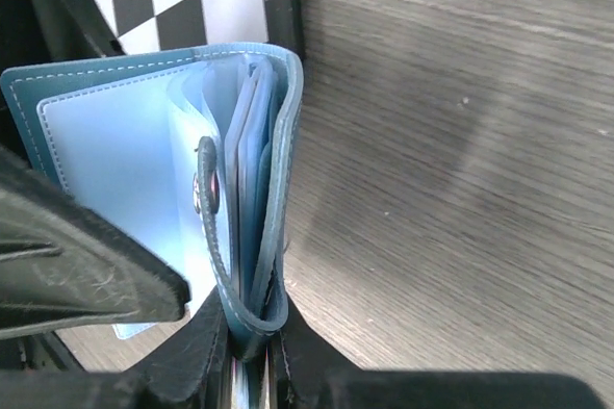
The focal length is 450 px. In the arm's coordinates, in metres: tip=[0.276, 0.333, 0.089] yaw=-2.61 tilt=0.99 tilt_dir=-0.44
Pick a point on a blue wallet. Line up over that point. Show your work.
Blue wallet: at (159, 130)
Going straight down, the gripper lands at: (252, 294)
Offset right in the picture ≈ -0.036 m
Offset up in the picture ≈ 0.055 m
Picture right, in the arm's axes = (cos(yaw), sin(yaw)) = (cos(-2.61), sin(-2.61)) = (-0.862, -0.507)
Picture up, in the arm's axes = (-sin(yaw), cos(yaw)) = (0.507, -0.862)
Move = offset right × picture right + offset up × picture up = -0.036 × (-0.862, -0.507) + 0.055 × (0.507, -0.862) = (0.059, -0.029) m
Target = tip + move = (0.276, 0.333) + (0.059, -0.029) = (0.335, 0.304) m
Distance to move = √(0.059² + (-0.029)²) = 0.066 m
Already lined up (within 0.02 m)? 0.066 ≥ 0.02, so no
